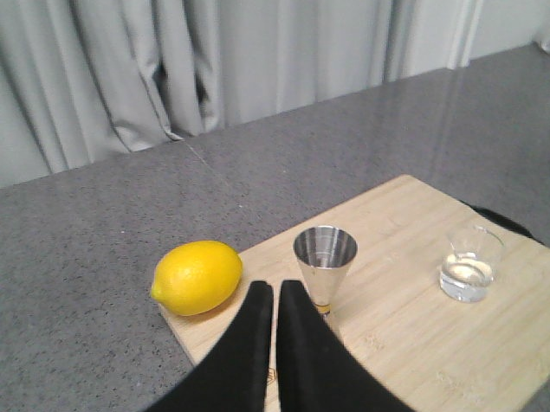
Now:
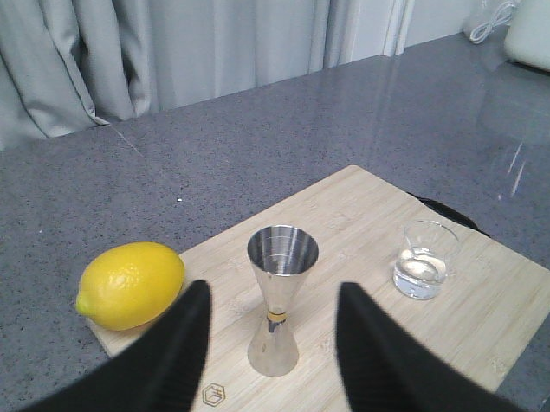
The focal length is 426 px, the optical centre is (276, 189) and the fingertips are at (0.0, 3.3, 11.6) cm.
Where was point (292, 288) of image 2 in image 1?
[333, 281]
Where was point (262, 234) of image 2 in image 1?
[307, 233]
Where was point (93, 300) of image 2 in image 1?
[164, 288]
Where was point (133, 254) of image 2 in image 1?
[199, 250]
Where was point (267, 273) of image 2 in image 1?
[311, 267]
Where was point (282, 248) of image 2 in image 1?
[325, 247]
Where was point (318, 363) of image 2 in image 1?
[362, 355]
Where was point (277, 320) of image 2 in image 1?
[322, 312]
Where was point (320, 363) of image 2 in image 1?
[363, 354]
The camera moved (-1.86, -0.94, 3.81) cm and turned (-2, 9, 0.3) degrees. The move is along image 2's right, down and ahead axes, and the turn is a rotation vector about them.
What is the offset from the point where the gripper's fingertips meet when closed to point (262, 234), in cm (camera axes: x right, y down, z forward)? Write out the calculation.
Same point in image 1: (307, 233)
Lens distortion: small
With the camera's turn undone = (307, 233) rotated by (2, -9, -0.3) degrees = (240, 218)
Parallax in x = 240 - 262 = -22 px
Pixels from centre = 240 - 276 = -36 px
Depth = (focal length · move right - pixels from centre · move ahead) / parallax = (426 · (-1.86) - (-36) · 3.81) / (-22) = (-792.36 - (-137.16)) / (-22) = -655.2 / (-22) = 29.8 cm
Right of the camera = (x - centre x) · depth / focal length = (262 - 276) · 29.8 / 426 = -1.0 cm
Down from the camera = (y - centre y) · depth / focal length = (234 - 189) · 29.8 / 426 = 3.1 cm
From the fingertips = (right, down, depth) - fingertips = (-1.0, 3.1, 29.8) - (0.0, 3.3, 11.6) = (-1.0, -0.2, 18.2) cm
Between the fingers? no
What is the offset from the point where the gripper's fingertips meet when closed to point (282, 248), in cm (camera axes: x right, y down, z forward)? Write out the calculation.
Same point in image 1: (325, 247)
Lens distortion: small
With the camera's turn undone = (325, 247) rotated by (2, -9, -0.3) degrees = (258, 232)
Parallax in x = 258 - 282 = -24 px
Pixels from centre = 258 - 276 = -18 px
Depth = (focal length · move right - pixels from centre · move ahead) / parallax = (426 · (-1.86) - (-18) · 3.81) / (-24) = (-792.36 - (-68.58)) / (-24) = -723.78 / (-24) = 30.2 cm
Right of the camera = (x - centre x) · depth / focal length = (282 - 276) · 30.2 / 426 = 0.4 cm
Down from the camera = (y - centre y) · depth / focal length = (248 - 189) · 30.2 / 426 = 4.2 cm
From the fingertips = (right, down, depth) - fingertips = (0.4, 4.2, 30.2) - (0.0, 3.3, 11.6) = (0.4, 0.9, 18.6) cm
Between the fingers? no
